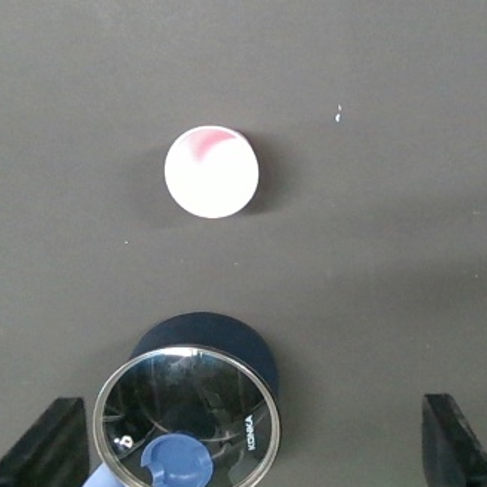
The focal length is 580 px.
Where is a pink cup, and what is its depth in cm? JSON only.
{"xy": [211, 172], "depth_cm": 47.8}
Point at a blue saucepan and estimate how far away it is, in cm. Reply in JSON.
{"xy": [201, 343], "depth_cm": 51.3}
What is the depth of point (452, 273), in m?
0.574
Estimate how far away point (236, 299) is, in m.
0.583
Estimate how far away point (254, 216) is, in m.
0.561
